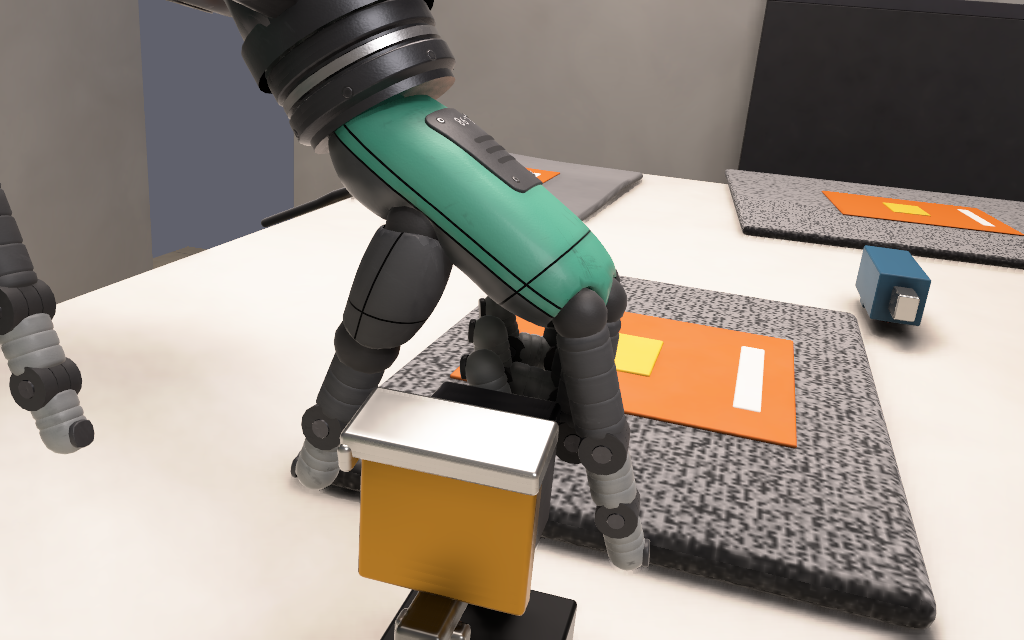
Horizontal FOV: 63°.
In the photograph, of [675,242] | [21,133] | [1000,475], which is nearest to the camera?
[1000,475]

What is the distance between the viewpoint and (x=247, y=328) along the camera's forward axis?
0.66 m

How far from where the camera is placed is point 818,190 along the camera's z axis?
150.3 centimetres

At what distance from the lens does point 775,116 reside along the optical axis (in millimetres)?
1938

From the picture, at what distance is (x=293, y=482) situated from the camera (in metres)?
0.45

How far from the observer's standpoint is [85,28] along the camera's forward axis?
8.256 ft

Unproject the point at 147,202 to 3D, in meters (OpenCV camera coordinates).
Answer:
(-1.268, -0.409, 2.915)

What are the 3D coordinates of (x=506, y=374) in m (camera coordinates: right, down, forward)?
(-0.002, 0.020, 0.304)

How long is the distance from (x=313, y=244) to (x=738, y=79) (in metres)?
1.65

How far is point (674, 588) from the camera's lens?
1.273ft

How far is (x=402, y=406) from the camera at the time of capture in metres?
0.24

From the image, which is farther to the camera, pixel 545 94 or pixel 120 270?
pixel 120 270

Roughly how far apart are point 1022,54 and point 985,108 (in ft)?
0.41

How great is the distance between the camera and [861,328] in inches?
31.19

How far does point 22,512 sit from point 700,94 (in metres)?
2.13

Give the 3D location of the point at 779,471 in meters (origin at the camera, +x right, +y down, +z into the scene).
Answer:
(0.149, 0.085, 0.468)

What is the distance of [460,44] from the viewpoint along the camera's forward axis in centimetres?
240.1

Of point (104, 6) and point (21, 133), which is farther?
point (104, 6)

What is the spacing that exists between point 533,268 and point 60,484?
0.31 m

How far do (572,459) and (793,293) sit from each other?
2.184 ft

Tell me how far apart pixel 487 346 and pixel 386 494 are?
0.260ft

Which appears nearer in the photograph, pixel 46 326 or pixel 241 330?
pixel 46 326

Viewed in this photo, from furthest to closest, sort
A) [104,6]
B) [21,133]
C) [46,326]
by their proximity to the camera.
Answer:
[104,6]
[21,133]
[46,326]
